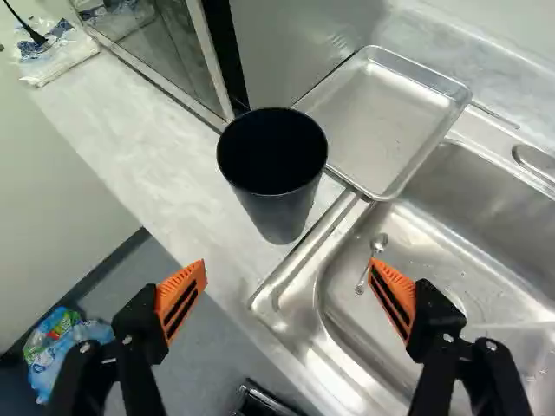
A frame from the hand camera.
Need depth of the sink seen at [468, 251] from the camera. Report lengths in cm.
47.6
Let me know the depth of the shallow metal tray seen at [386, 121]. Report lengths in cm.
38.4
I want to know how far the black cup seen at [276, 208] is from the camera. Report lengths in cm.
16.9
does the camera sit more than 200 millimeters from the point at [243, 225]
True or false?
true
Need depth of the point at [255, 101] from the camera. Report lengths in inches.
11.0
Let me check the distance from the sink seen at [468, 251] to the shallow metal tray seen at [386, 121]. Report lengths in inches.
14.3
